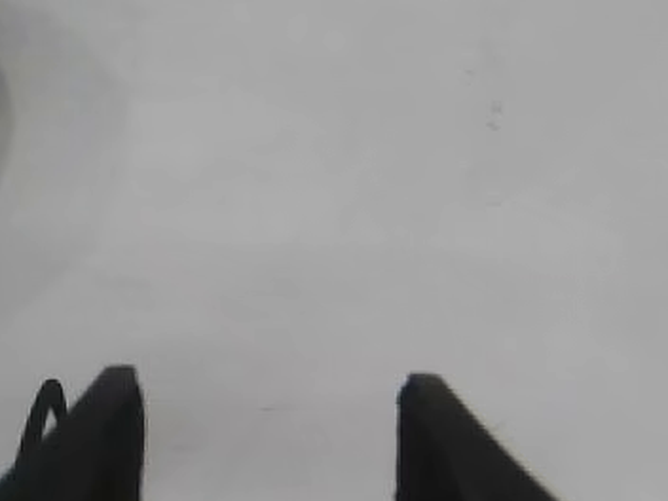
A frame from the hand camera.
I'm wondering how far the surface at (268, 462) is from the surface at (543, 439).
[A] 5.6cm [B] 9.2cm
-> B
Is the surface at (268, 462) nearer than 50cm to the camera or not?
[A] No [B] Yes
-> B
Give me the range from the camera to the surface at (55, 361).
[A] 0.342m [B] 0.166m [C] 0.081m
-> A
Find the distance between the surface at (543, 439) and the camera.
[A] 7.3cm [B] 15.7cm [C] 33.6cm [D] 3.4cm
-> C
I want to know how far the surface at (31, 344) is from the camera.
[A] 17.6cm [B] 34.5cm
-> B
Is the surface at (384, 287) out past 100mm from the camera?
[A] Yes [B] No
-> A
